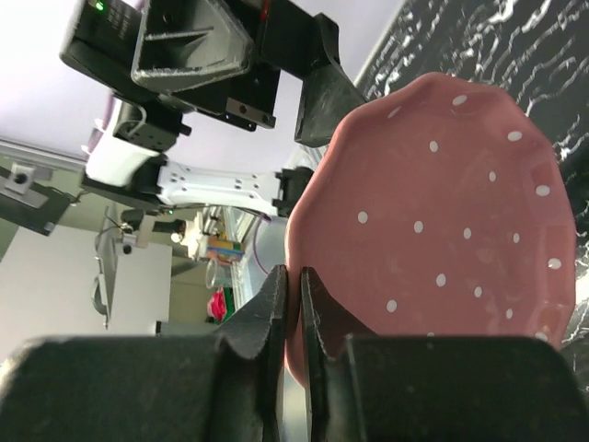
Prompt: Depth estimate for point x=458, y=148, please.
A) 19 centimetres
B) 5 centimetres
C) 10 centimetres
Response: A

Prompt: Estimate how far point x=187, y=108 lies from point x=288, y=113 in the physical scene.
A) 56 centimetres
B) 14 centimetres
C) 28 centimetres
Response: A

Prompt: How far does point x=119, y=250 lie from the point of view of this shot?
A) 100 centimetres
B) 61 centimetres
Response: A

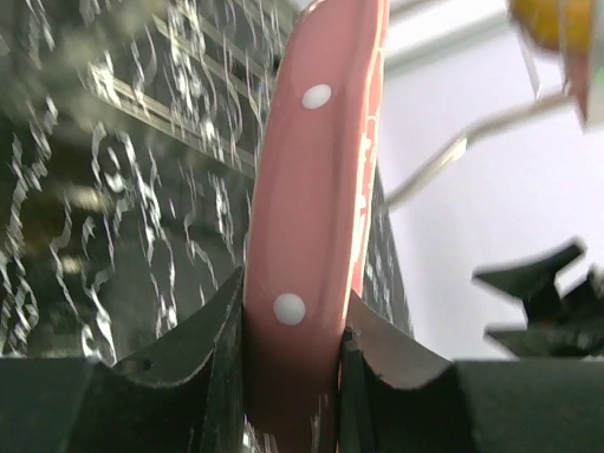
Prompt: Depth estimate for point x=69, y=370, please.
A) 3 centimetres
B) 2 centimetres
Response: A

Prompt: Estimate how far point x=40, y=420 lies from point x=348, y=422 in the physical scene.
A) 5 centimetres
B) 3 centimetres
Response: A

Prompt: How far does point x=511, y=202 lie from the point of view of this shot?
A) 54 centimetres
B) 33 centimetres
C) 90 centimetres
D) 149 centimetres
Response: C

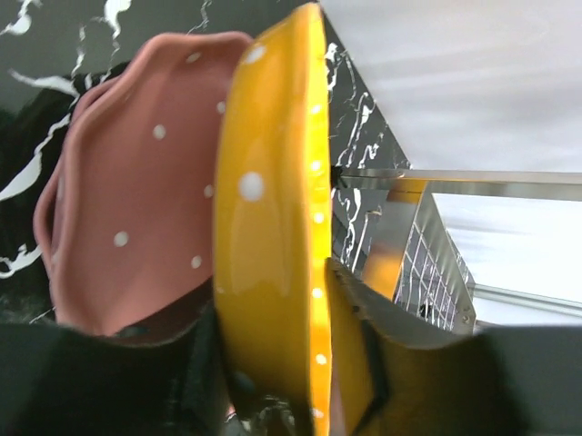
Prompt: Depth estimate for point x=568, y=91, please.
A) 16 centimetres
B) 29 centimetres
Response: B

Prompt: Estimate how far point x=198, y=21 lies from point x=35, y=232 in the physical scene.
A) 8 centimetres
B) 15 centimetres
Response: B

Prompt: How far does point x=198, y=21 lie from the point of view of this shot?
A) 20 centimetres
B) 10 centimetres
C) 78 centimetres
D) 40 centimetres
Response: A

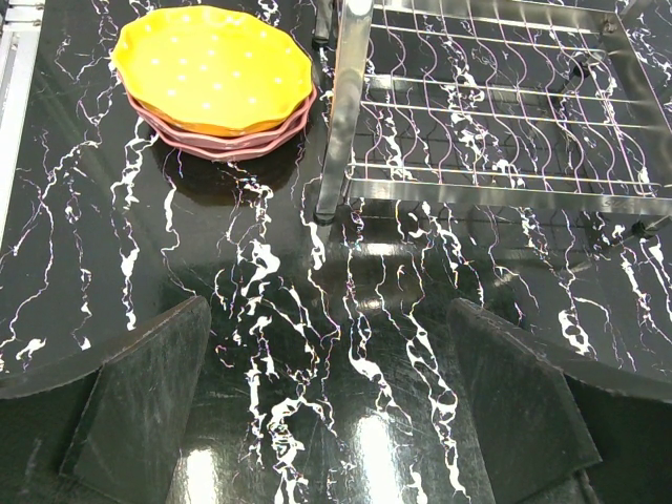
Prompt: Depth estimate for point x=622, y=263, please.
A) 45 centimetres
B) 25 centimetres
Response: A

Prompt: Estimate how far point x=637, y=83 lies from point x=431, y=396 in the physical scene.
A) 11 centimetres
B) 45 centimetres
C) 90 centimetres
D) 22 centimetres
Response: B

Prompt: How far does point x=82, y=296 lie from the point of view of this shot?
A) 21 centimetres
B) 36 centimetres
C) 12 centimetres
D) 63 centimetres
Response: B

